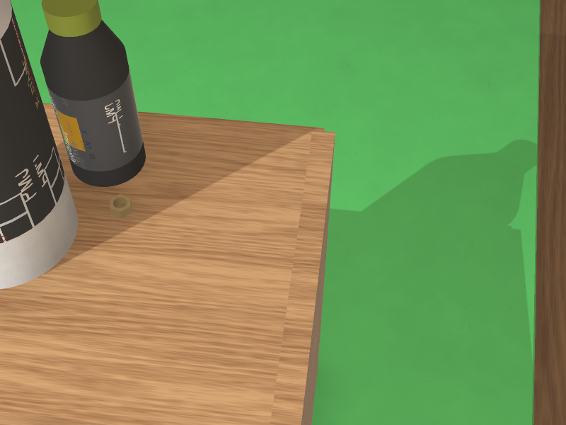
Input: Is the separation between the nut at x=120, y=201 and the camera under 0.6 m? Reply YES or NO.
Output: YES
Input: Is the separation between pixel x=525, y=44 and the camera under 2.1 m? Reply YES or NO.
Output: YES
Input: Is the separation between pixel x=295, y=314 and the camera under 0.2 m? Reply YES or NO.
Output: NO
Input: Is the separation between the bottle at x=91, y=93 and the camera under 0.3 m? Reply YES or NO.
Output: NO
